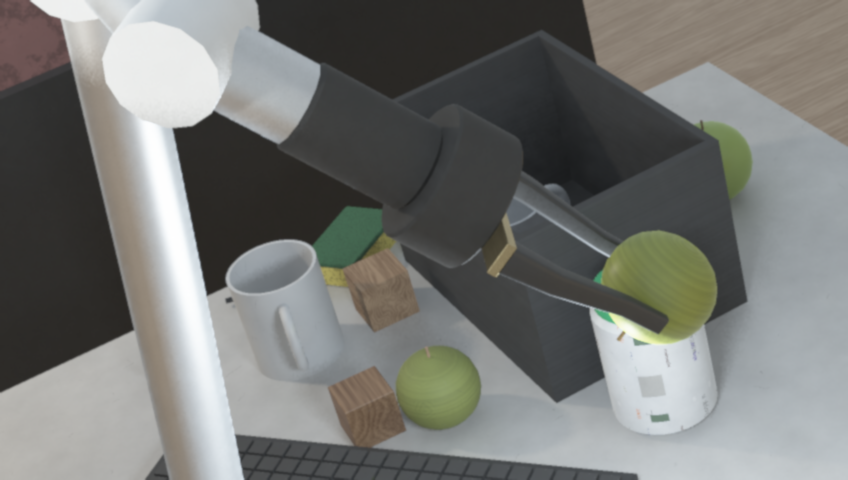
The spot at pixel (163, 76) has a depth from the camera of 0.93 m.
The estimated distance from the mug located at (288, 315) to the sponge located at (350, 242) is 0.20 m.
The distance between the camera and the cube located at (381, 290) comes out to 1.69 m.
